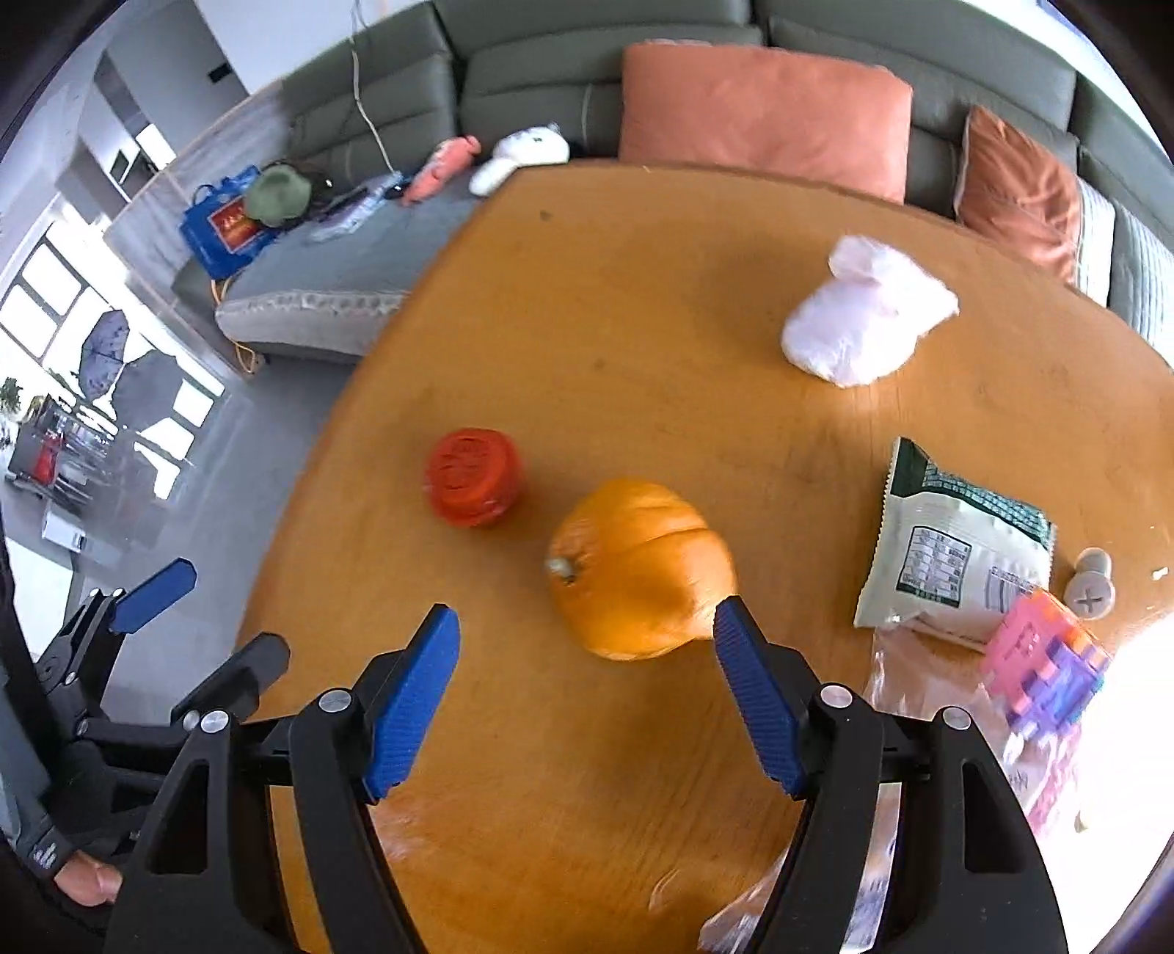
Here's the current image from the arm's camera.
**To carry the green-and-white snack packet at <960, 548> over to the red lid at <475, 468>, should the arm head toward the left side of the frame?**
yes

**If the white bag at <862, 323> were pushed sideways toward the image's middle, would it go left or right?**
left

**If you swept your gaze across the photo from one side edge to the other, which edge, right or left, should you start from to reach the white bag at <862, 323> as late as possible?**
left

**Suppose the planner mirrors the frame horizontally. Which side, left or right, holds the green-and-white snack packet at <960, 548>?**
left

